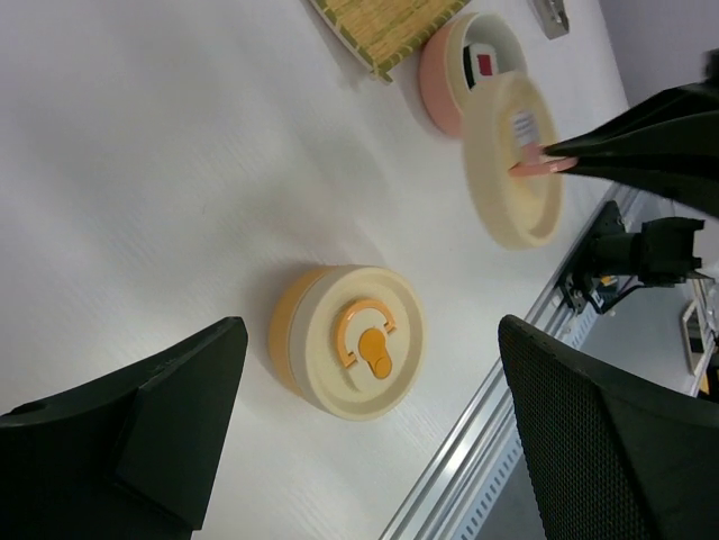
- z offset the spot at pixel (439, 167) from the spot at pixel (333, 213) (mm): 79
- farther target (the open pink lunch box near (436, 79), the spot at pixel (165, 505)): open pink lunch box near (436, 79)
- relative depth the spot at pixel (665, 174) wrt the spot at pixel (158, 354) (mm): 118
- the spot at pixel (439, 167)–the open pink lunch box near (436, 79) distance (mm): 86
- the spot at pixel (101, 35) z-depth (mm): 271
- the spot at pixel (472, 524) z-depth (mm): 505
- true distance the spot at pixel (101, 35) to the spot at pixel (472, 524) (mm): 577
